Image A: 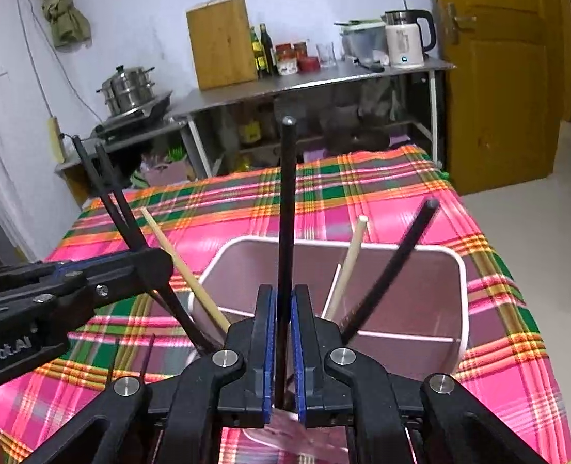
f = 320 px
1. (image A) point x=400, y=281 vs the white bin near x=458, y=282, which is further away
Point x=400, y=281.
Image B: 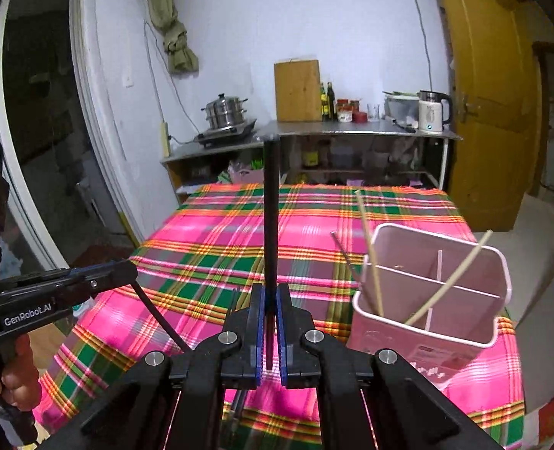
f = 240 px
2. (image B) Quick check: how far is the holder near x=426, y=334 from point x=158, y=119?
~162.7 centimetres.
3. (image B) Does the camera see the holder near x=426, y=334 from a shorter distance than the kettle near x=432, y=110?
Yes.
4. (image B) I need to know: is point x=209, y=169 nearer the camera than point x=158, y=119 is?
No.
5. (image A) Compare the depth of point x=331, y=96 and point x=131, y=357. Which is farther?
Point x=331, y=96.
